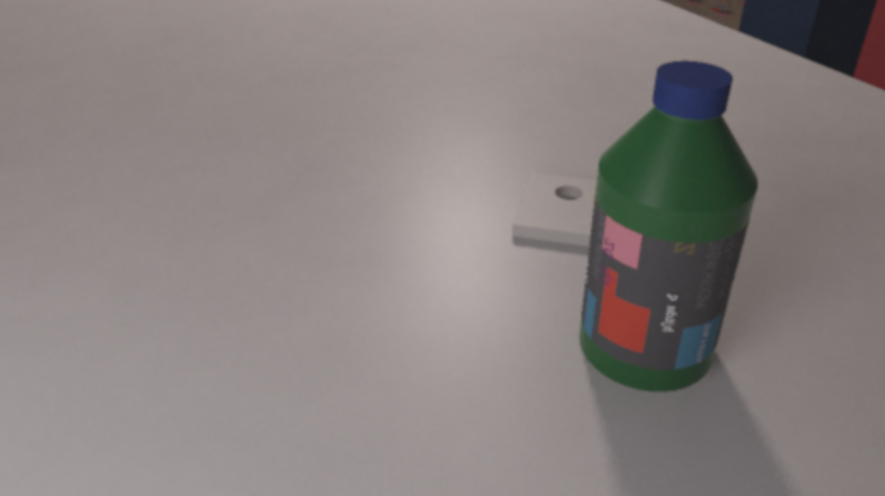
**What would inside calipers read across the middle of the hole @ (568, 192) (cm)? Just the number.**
1.9

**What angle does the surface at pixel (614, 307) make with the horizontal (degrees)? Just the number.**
90

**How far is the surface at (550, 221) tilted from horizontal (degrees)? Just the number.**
1

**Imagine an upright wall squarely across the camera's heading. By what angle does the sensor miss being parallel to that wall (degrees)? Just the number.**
36

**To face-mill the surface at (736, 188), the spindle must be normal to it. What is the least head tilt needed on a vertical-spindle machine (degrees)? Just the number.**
54

